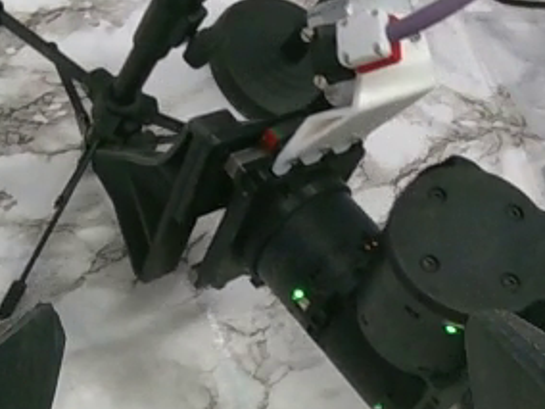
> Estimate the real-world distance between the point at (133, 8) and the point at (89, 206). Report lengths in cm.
15.2
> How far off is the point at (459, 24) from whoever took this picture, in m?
0.674
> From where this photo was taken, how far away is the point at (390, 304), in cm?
25.2
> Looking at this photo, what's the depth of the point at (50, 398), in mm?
144
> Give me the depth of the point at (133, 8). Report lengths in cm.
51.4
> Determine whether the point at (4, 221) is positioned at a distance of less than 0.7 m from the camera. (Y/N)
Y
